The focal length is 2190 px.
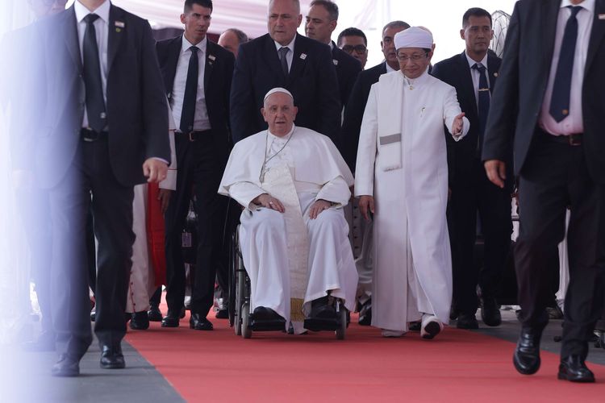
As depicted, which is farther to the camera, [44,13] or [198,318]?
[198,318]

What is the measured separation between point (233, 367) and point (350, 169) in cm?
438

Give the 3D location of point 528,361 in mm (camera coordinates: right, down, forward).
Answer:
(827, 585, 8016)

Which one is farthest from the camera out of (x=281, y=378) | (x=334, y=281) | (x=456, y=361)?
(x=334, y=281)

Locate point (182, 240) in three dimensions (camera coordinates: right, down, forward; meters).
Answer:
(-0.67, 0.22, 12.25)

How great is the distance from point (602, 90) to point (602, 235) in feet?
1.71

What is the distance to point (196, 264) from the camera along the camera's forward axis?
1213cm

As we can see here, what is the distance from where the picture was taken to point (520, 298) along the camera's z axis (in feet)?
26.8

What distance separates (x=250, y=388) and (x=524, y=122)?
1492mm

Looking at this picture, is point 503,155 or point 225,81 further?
point 225,81

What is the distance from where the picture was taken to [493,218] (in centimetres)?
1255

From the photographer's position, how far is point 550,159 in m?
7.90

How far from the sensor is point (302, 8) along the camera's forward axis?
65.8 feet

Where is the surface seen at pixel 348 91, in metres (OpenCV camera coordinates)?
(0.28, -0.69, 13.70)

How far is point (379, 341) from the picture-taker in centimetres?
1115

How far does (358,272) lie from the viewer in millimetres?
13453

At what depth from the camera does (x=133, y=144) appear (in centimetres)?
809

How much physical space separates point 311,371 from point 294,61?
14.2 feet

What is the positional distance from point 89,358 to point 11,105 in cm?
117

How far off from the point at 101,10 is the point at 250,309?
10.2 ft

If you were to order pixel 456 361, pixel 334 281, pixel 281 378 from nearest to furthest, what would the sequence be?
1. pixel 281 378
2. pixel 456 361
3. pixel 334 281

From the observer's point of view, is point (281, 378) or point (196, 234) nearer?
point (281, 378)

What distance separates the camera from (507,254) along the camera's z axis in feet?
42.8
